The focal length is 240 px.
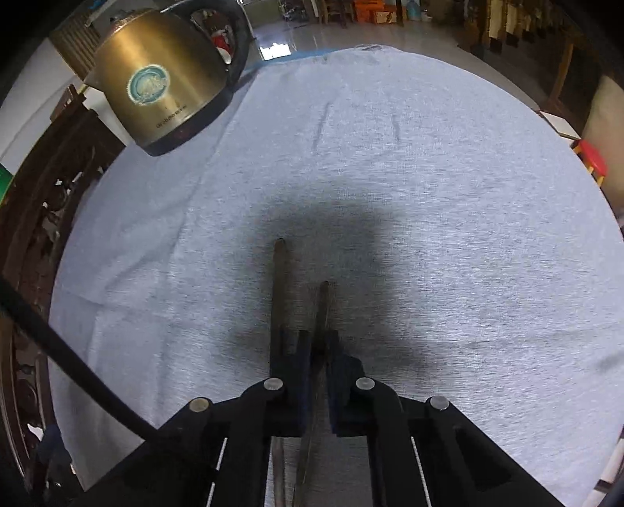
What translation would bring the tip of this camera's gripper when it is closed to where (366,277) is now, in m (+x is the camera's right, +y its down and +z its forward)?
(0.027, -0.035, 0.002)

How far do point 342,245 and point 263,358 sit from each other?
80mm

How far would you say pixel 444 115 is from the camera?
0.532ft

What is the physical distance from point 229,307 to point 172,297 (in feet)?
0.17

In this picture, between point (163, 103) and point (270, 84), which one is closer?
point (163, 103)

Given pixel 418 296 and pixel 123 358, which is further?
pixel 123 358

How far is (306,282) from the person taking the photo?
5.37 inches

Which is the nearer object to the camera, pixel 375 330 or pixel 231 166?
pixel 375 330

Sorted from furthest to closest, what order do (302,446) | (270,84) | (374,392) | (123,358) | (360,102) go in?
(270,84), (360,102), (123,358), (302,446), (374,392)

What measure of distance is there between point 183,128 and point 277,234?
19.4 cm

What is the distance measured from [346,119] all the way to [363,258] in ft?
0.44

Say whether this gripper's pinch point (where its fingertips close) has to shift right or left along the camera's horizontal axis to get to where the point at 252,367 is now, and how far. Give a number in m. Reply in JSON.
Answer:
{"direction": "left", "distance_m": 0.037}

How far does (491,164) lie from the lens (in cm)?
13.7

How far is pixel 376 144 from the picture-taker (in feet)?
0.53

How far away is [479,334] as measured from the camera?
10.7 centimetres

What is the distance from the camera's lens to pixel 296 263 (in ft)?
0.47

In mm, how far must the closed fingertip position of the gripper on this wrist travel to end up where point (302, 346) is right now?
23

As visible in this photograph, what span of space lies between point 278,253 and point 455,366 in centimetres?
12.2

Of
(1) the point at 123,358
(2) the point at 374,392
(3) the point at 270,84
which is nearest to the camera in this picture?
(2) the point at 374,392

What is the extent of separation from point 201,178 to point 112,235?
0.14 meters

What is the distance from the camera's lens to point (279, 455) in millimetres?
106

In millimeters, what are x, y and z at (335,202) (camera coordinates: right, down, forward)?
(13, -47, 151)

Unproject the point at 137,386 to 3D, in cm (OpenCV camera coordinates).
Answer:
(-14.3, 9.0, 13.7)

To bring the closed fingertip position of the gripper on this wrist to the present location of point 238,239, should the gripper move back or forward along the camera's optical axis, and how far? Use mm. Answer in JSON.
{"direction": "forward", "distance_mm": 28}

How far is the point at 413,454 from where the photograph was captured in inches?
1.85

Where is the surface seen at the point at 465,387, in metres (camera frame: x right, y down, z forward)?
(0.080, 0.060, 0.100)

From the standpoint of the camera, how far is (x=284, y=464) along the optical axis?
104 mm
